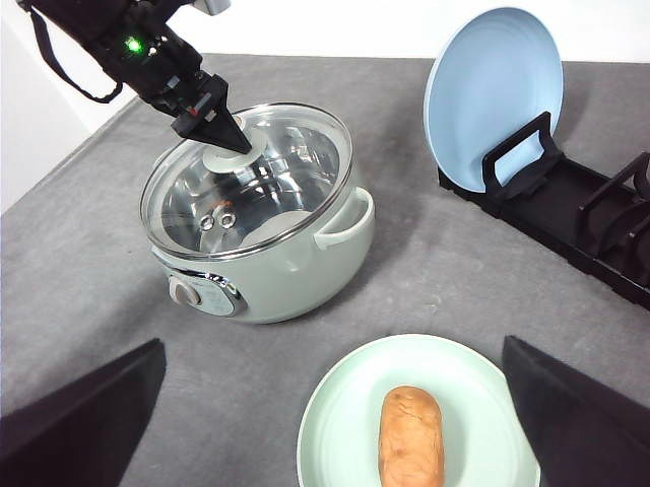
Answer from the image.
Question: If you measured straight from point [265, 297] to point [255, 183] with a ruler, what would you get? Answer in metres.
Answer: About 0.192 metres

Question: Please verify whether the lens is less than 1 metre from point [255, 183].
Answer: Yes

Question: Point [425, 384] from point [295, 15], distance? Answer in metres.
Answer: About 0.740 metres

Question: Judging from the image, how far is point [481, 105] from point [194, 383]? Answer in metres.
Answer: About 0.454 metres

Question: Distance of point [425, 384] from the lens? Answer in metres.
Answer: About 0.433 metres

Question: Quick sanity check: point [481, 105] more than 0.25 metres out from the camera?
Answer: Yes

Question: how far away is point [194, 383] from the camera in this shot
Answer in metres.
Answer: About 0.501 metres

